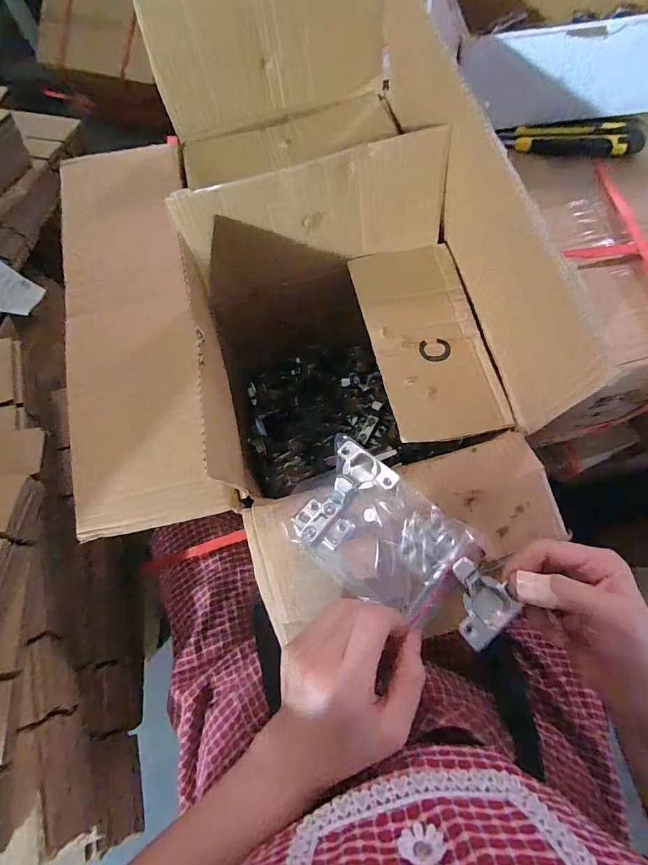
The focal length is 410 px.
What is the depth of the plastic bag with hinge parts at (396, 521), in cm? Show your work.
Edge pixels: (335, 443), (481, 556)
Actual span across the view ≈ 15.2 cm
Span in pixels = √((481 - 335)² + (556 - 443)²) = 185 px
Distance from the camera = focal length × actual span / span in pixels = 410 × 15.2 / 185 = 33.7 cm
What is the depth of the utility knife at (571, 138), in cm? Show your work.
Edge pixels: (500, 141), (645, 136)
Actual span across the view ≈ 17.4 cm
Span in pixels = √((645 - 500)² + (141 - 136)²) = 145 px
Distance from the camera = focal length × actual span / span in pixels = 410 × 17.4 / 145 = 49.2 cm
